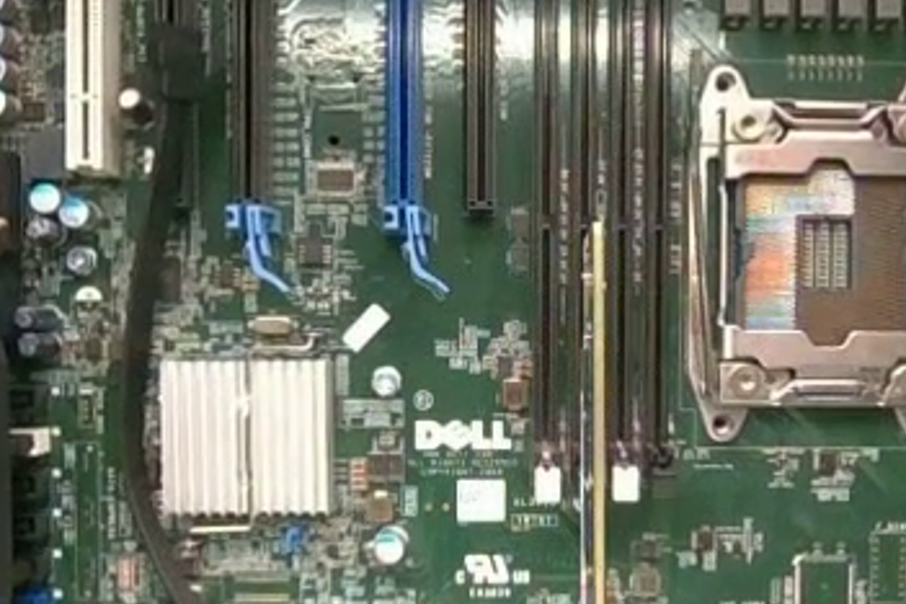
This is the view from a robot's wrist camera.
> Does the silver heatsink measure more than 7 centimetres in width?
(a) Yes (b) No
b
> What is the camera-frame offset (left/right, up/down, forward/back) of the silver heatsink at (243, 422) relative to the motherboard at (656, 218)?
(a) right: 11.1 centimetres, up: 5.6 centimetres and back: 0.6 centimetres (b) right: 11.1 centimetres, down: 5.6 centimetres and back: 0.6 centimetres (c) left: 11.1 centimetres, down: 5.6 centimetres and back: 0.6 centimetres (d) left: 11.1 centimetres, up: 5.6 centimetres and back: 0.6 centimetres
c
